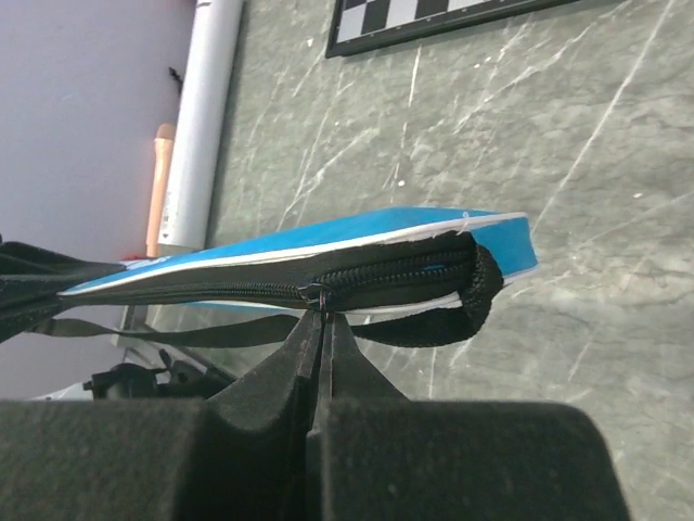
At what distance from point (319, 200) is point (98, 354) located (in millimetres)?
541

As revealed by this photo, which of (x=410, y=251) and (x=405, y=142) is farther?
(x=405, y=142)

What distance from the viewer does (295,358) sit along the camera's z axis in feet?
0.323

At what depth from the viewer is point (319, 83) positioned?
1.842 ft

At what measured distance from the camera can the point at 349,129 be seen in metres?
0.514

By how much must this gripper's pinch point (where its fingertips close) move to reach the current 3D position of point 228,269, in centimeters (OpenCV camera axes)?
(-3.4, -1.5, 1.3)

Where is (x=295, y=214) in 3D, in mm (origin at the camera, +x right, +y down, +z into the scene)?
(-61, -55, 560)

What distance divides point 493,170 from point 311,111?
264 mm

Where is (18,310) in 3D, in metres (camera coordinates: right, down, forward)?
(-0.199, 0.031, 0.282)

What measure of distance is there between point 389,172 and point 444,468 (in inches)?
17.59

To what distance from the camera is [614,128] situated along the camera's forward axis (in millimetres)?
326

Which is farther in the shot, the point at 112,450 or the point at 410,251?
the point at 410,251

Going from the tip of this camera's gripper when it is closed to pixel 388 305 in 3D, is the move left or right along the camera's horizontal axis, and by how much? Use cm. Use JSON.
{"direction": "right", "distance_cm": 1.9}

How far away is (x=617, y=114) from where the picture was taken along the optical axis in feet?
1.067

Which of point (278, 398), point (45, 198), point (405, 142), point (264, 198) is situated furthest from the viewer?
point (45, 198)

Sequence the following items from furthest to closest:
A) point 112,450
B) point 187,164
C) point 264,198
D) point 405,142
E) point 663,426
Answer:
point 187,164 > point 264,198 > point 405,142 > point 663,426 > point 112,450

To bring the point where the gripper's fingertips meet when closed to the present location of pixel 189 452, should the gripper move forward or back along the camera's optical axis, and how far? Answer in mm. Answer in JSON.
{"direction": "back", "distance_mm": 117}

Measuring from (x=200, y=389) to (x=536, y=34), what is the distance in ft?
1.774

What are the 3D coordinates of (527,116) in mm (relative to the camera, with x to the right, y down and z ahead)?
(143, -114, 371)

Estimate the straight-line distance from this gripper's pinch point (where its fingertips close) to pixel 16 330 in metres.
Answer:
0.238

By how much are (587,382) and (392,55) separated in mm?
357

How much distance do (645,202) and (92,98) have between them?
78.9 centimetres

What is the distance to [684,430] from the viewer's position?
0.907 feet

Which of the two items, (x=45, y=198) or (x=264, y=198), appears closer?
(x=264, y=198)

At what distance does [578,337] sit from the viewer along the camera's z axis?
0.325 metres

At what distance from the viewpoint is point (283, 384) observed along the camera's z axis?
0.085 metres

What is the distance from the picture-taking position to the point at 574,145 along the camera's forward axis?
343 mm
